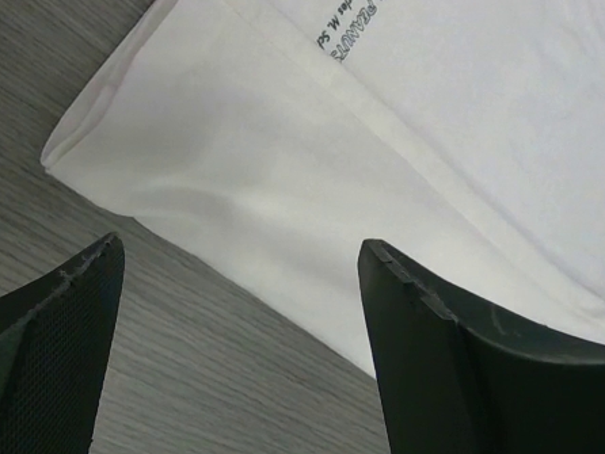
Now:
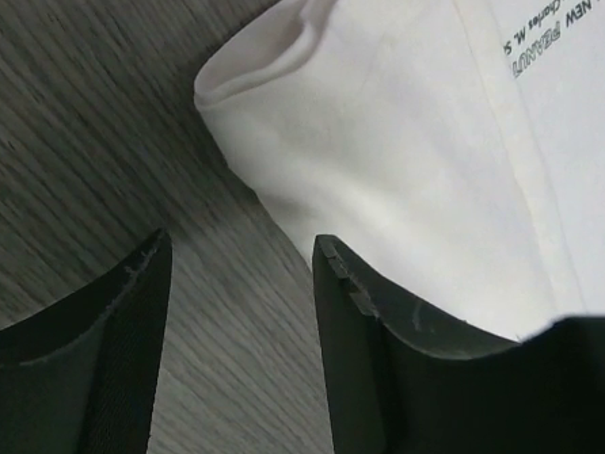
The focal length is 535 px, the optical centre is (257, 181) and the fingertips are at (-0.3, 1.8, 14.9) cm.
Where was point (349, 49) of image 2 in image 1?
[155, 90]
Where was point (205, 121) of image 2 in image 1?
[58, 178]
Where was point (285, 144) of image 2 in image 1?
[133, 176]
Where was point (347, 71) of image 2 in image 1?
[163, 106]
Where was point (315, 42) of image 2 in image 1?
[110, 99]
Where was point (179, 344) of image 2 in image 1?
[114, 346]
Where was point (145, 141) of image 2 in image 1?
[28, 204]
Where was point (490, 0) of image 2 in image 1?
[282, 9]
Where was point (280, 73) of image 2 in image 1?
[87, 130]
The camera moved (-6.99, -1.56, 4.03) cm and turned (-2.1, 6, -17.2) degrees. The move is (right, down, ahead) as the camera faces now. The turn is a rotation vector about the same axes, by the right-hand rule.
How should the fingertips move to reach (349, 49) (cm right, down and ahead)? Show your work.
Match in image 1: (155, 90)
Lens distortion: small
With the camera's turn undone = (155, 90) rotated by (2.1, -6, 17.2) degrees = (131, 32)
Disparity in x = 131 - 349 = -218 px
Pixels from centre = 131 - 257 = -126 px
Depth = (focal length * move right - pixels from centre * move ahead) / disparity = (535 * (-6.99) - (-126) * 4.03) / (-218) = (-3739.65 - (-507.78)) / (-218) = -3231.87 / (-218) = 14.8 cm
Right of the camera = (x - centre x) * depth / focal length = (349 - 257) * 14.8 / 535 = 2.5 cm
Down from the camera = (y - centre y) * depth / focal length = (49 - 181) * 14.8 / 535 = -3.7 cm
From the fingertips = (right, down, depth) - fingertips = (2.5, -3.7, 14.8) - (-0.3, 1.8, 14.9) = (2.8, -5.5, -0.1) cm
Would closing now pinch that exact spot? no
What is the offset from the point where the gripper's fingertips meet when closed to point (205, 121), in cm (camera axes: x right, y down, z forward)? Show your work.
Match in image 1: (58, 178)
Lens distortion: small
With the camera's turn undone = (58, 178) rotated by (2.1, -6, 17.2) degrees = (5, 88)
Disparity in x = 5 - 205 = -200 px
Pixels from centre = 5 - 257 = -252 px
Depth = (focal length * move right - pixels from centre * move ahead) / disparity = (535 * (-6.99) - (-252) * 4.03) / (-200) = (-3739.65 - (-1015.56)) / (-200) = -2724.09 / (-200) = 13.6 cm
Right of the camera = (x - centre x) * depth / focal length = (205 - 257) * 13.6 / 535 = -1.3 cm
Down from the camera = (y - centre y) * depth / focal length = (121 - 181) * 13.6 / 535 = -1.5 cm
From the fingertips = (right, down, depth) - fingertips = (-1.3, -1.5, 13.6) - (-0.3, 1.8, 14.9) = (-1.0, -3.3, -1.3) cm
Would closing now pinch that exact spot? no
